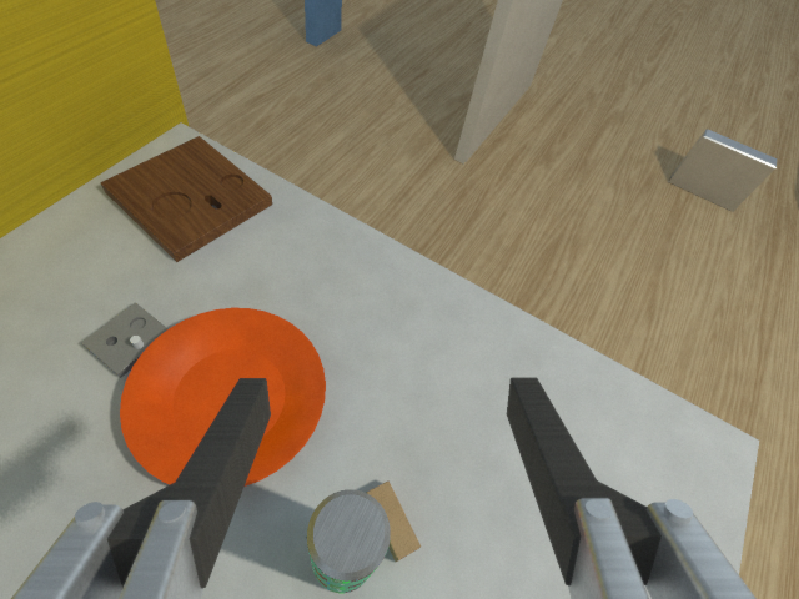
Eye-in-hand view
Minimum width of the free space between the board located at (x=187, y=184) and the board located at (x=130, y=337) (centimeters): 6.7
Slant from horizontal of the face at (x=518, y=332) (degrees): 0
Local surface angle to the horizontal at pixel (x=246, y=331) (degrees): 27
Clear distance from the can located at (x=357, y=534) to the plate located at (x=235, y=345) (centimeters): 6.3
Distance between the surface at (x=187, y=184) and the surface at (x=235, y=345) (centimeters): 23.6
